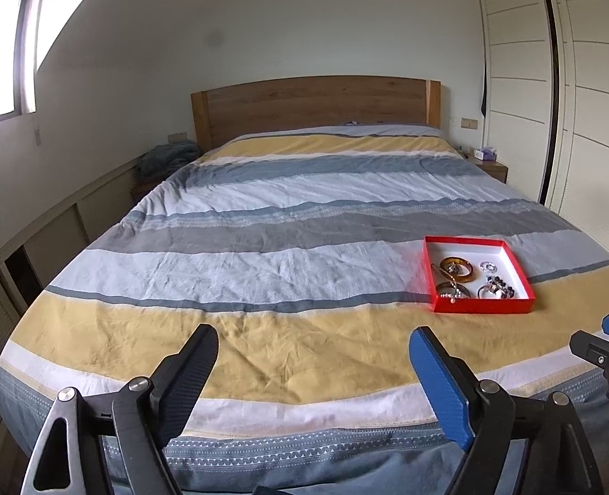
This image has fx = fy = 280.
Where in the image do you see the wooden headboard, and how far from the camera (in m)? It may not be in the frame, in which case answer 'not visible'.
(313, 103), 1.775 metres
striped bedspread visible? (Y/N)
Y
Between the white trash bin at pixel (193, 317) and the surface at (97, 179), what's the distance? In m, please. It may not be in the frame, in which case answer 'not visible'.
not visible
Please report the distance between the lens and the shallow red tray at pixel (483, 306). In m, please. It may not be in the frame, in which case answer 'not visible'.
approximately 0.395 metres
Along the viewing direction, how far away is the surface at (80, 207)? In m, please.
approximately 1.193 metres
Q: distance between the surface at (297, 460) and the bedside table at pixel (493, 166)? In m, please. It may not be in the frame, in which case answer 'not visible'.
approximately 2.163 metres
